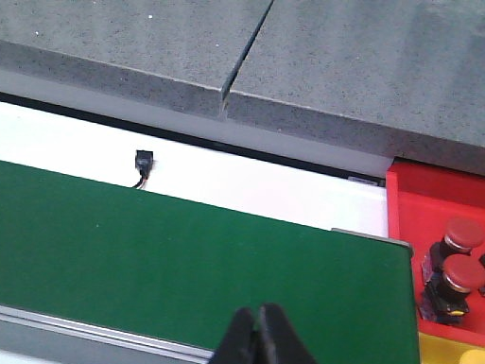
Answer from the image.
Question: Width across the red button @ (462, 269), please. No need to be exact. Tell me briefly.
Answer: Approximately 36mm.

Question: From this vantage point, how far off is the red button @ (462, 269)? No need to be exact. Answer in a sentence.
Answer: The camera is 415mm from the red button @ (462, 269).

